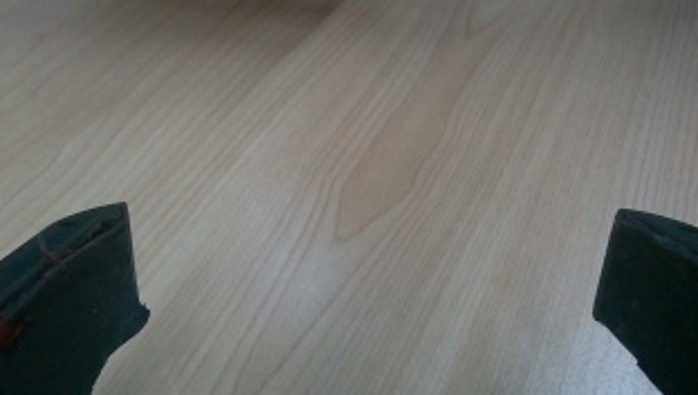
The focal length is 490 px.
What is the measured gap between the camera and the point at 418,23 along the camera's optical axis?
9.59 inches

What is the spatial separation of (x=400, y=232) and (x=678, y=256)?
9.2 centimetres

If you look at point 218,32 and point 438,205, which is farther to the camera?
point 218,32

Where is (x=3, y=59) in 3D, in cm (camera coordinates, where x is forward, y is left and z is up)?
(25.6, 18.9, 7.6)

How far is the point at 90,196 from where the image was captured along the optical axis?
0.598 ft

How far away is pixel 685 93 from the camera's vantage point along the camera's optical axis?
0.195 metres

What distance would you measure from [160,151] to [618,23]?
0.693ft

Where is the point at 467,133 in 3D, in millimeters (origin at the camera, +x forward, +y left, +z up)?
(189, -45, 24)

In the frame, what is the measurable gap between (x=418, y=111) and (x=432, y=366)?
0.106m

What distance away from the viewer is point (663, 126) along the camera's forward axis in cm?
18.4

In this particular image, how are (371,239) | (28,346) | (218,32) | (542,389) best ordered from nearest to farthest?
(28,346) < (542,389) < (371,239) < (218,32)

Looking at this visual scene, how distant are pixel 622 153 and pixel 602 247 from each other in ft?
0.144

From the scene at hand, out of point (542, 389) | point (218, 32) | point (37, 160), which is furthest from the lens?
point (218, 32)

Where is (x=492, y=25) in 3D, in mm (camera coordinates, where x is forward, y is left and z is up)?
(236, -68, 81)

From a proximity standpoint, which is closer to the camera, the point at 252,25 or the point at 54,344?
the point at 54,344

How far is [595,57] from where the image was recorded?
0.215 metres

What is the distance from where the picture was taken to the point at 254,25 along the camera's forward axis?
255 mm

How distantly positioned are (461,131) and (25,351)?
162mm

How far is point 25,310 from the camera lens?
0.059 meters

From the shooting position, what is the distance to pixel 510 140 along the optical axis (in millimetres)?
185

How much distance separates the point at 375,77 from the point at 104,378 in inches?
6.17

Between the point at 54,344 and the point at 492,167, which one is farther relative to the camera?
the point at 492,167

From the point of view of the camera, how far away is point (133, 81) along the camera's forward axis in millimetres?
230
